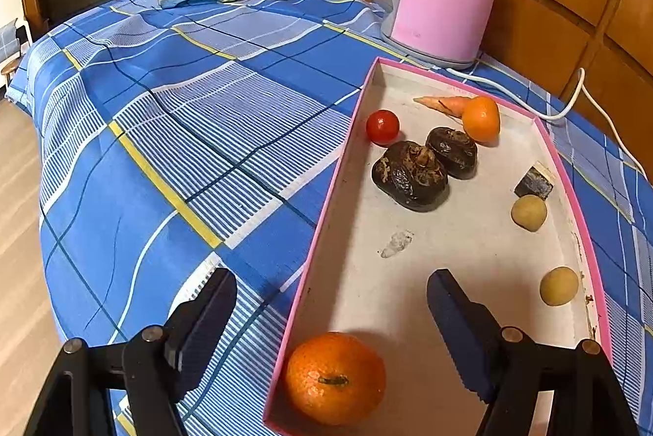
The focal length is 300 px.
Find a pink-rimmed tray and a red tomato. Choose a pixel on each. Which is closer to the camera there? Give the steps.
Pink-rimmed tray: pixel (359, 292), depth ≈ 14.7 cm
Red tomato: pixel (383, 123), depth ≈ 21.4 cm
Compare the depths: 14.7 < 21.4
Answer: pink-rimmed tray
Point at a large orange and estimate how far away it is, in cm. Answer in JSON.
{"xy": [334, 378], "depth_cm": 8.6}
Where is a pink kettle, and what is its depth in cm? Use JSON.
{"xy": [438, 1], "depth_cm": 29.6}
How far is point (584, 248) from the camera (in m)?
0.157
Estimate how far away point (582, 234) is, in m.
0.164
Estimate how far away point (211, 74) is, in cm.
27.7
